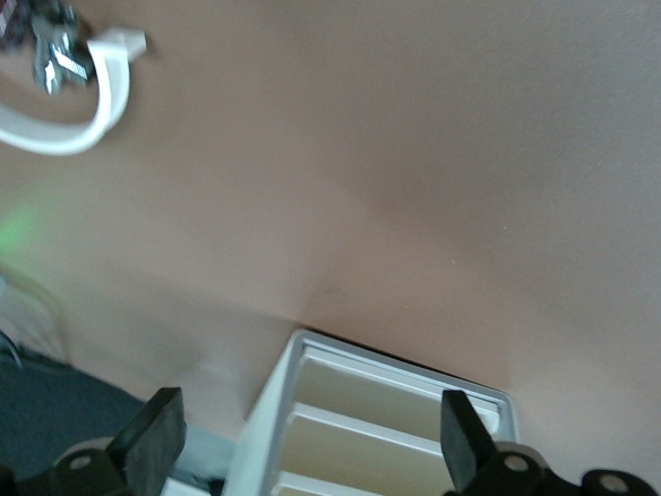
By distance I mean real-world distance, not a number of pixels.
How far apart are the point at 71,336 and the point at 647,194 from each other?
2.285 feet

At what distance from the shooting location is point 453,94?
274mm

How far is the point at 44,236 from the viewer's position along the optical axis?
0.463 metres

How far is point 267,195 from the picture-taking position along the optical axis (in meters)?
0.364

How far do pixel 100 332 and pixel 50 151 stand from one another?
1.118ft

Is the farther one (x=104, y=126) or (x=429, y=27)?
(x=104, y=126)

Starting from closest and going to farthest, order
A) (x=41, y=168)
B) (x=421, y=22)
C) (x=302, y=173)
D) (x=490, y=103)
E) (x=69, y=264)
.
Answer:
1. (x=421, y=22)
2. (x=490, y=103)
3. (x=302, y=173)
4. (x=41, y=168)
5. (x=69, y=264)

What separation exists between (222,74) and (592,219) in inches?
11.28

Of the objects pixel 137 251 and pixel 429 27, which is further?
pixel 137 251

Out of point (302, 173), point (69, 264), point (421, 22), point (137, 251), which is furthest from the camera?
point (69, 264)

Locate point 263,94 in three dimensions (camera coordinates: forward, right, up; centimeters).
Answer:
(29.8, -4.6, 10.4)

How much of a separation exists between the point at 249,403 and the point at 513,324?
17.28 inches

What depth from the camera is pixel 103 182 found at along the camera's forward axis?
1.273ft

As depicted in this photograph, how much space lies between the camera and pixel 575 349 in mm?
444

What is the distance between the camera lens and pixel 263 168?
0.344 metres

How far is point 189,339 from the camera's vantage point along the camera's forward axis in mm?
573

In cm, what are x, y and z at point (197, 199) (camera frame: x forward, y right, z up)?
(38.4, -11.6, 4.2)

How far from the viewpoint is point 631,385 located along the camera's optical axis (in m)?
0.475

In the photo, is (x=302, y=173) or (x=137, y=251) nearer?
(x=302, y=173)

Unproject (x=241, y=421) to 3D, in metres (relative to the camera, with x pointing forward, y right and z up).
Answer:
(0.757, -0.153, -0.299)

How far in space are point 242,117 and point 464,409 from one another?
253 millimetres

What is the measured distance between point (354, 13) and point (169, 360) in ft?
1.770

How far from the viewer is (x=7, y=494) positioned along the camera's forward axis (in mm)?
98
